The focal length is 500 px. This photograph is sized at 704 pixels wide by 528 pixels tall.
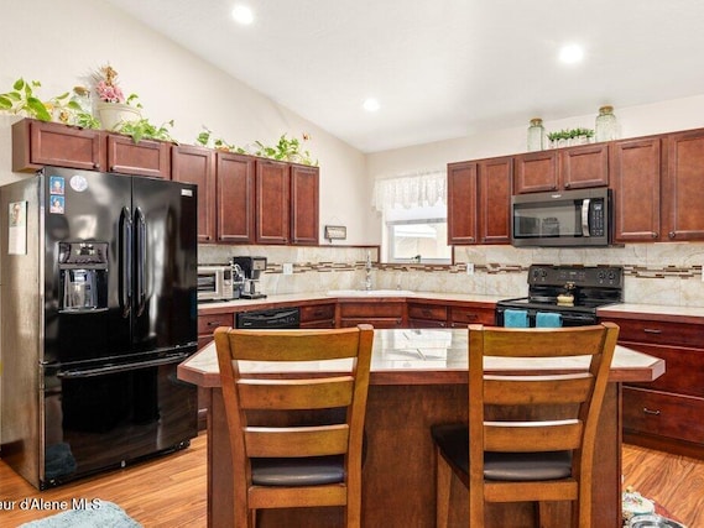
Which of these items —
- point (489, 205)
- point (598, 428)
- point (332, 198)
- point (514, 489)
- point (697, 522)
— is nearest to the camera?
point (514, 489)

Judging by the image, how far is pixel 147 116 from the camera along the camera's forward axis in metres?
3.99

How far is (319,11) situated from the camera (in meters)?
3.40

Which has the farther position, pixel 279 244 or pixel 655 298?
pixel 279 244

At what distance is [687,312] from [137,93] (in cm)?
428

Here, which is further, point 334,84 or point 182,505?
point 334,84

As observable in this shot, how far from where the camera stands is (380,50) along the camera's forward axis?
3741mm

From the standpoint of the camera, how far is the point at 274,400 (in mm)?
1429

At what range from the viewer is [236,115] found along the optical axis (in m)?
4.61

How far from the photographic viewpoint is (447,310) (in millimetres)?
4401

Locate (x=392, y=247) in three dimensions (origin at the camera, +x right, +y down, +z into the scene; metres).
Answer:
(0.47, -0.18, 5.71)

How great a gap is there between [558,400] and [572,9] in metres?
2.54

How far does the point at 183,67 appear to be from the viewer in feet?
13.9

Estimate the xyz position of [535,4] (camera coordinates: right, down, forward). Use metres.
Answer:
(1.10, -1.56, 2.97)

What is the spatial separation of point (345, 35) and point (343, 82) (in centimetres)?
69

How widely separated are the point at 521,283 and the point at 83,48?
4012 millimetres

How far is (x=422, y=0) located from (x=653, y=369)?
2.56m

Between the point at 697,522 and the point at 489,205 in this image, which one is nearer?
the point at 697,522

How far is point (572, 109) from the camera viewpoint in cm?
414

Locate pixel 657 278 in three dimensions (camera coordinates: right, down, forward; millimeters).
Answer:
(2373, 115, 3806)

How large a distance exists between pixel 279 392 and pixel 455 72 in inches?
127

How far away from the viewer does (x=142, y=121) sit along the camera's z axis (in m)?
3.56

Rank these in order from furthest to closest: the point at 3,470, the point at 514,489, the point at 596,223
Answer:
the point at 596,223
the point at 3,470
the point at 514,489
